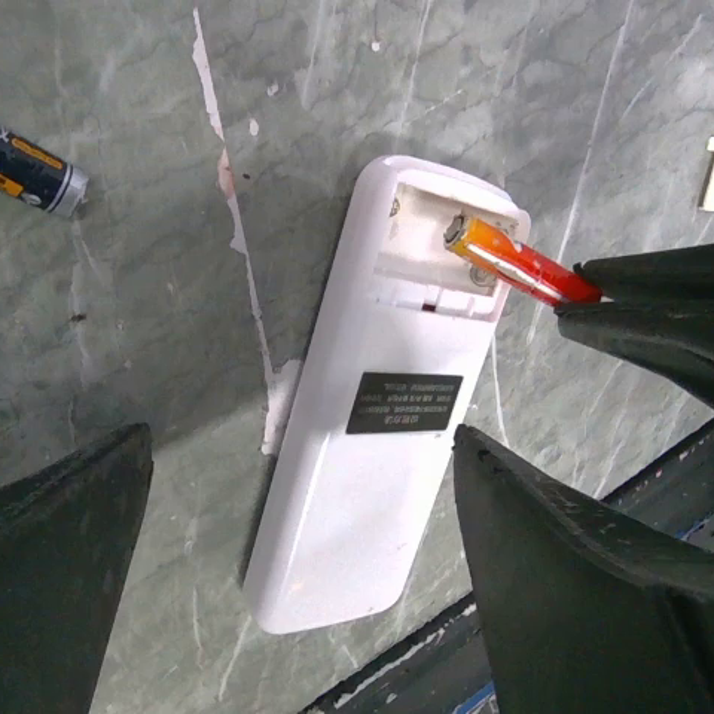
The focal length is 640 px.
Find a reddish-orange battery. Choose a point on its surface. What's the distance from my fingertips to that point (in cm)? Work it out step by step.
Where the fingertips would meet: pixel (296, 436), depth ≈ 14.9 cm
Reddish-orange battery: pixel (475, 238), depth ≈ 15.3 cm
Forward = object depth - fingertip depth = 15.3 - 14.9 = 0.4 cm
Right of the fingertips ≈ 4.2 cm
Down from the fingertips ≈ -4.7 cm
Total distance = sqrt(forward^2 + right^2 + down^2) = sqrt(0.4^2 + 4.2^2 + (-4.7)^2) = 6.3 cm
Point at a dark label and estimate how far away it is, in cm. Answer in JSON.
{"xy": [405, 402], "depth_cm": 17.2}
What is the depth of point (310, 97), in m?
0.145
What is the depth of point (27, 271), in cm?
12.6
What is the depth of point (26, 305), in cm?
12.8
